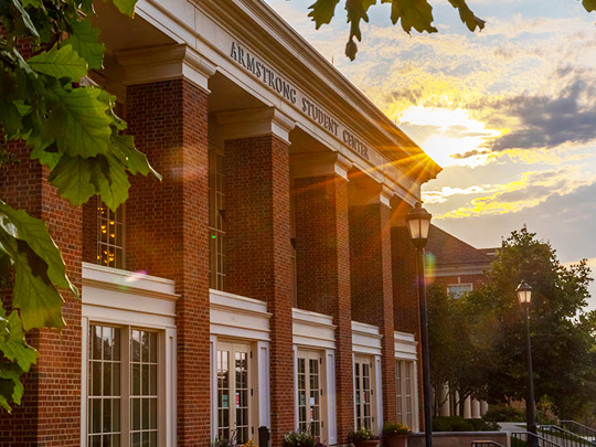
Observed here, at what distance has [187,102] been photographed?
62.2 ft

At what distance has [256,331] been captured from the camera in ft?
73.4

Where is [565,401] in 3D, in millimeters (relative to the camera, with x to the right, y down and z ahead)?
(10870, 7219, 38608)

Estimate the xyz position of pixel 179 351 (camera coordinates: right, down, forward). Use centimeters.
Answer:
(-233, 252, 1855)

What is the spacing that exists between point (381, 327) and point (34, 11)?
28.0m

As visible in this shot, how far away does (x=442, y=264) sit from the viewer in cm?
6244

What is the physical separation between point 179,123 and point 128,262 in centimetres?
303

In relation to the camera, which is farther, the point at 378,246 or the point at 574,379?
the point at 574,379

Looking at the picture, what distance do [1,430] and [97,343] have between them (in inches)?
105

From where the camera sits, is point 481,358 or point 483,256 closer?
point 481,358

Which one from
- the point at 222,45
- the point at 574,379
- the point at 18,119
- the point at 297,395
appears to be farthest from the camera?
the point at 574,379

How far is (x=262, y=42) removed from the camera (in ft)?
73.1

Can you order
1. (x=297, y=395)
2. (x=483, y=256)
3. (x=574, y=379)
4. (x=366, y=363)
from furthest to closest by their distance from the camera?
(x=483, y=256) → (x=574, y=379) → (x=366, y=363) → (x=297, y=395)

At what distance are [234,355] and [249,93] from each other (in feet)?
20.0

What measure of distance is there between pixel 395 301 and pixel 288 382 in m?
13.7

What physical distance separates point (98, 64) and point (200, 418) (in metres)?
15.7

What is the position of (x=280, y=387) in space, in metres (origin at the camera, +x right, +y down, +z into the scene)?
(-0.42, 4.01, 23.04)

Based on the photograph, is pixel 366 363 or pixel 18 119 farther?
pixel 366 363

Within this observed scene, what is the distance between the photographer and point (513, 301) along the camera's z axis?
39961 millimetres

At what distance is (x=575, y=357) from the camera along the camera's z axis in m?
38.0

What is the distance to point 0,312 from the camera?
13.9 ft

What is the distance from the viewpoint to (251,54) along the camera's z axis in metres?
22.1

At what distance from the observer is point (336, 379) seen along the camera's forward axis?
27.2 meters
